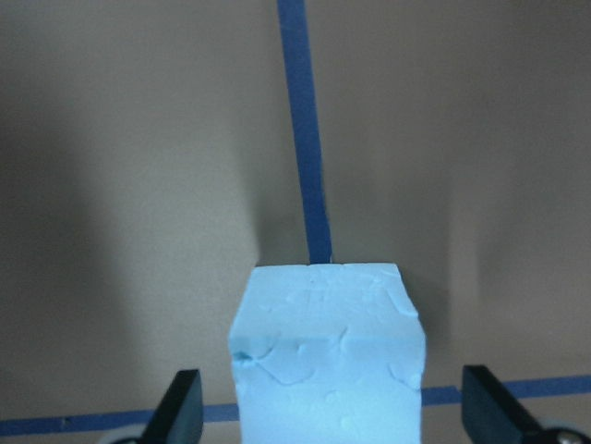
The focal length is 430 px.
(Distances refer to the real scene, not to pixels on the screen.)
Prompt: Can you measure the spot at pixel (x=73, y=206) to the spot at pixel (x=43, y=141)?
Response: 3cm

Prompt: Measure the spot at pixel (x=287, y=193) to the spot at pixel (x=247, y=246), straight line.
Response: 3cm

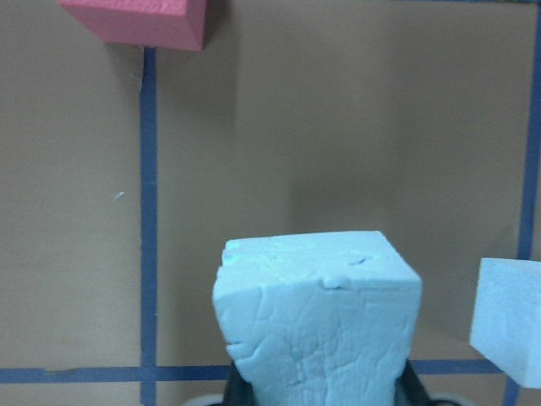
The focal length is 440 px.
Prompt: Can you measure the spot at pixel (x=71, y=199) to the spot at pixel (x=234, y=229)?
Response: 10cm

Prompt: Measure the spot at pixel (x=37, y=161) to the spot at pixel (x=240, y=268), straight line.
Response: 19cm

